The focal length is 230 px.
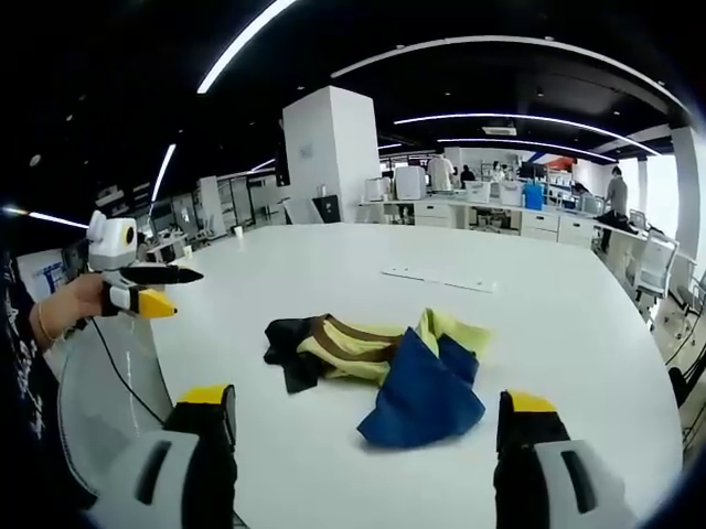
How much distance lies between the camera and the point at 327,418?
0.770 feet

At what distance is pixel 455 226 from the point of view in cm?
239.7

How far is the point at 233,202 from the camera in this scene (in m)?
5.592

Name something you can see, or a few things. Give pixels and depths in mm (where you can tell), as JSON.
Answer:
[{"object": "sleeve", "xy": [28, 440]}, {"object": "garment", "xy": [380, 358], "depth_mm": 299}, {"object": "strip", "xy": [442, 274], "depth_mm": 567}]

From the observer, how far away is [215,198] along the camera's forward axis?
4.993 metres

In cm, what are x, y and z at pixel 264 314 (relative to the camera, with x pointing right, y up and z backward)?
(-21.7, -7.0, -47.4)

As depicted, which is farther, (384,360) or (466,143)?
(466,143)

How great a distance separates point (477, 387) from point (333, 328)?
0.218 metres

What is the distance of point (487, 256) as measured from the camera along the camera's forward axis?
666 mm

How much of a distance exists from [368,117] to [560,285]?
3365 mm

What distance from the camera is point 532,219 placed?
1.680 meters

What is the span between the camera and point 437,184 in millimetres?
3762

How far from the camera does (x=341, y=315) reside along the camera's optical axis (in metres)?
0.444

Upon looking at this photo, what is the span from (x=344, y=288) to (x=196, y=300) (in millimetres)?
464

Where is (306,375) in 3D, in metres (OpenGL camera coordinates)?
(-0.080, -0.130, -0.300)

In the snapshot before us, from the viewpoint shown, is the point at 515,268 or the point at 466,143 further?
the point at 466,143

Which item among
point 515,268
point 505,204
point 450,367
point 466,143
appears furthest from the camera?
point 466,143

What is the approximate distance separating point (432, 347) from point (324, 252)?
2.142 feet
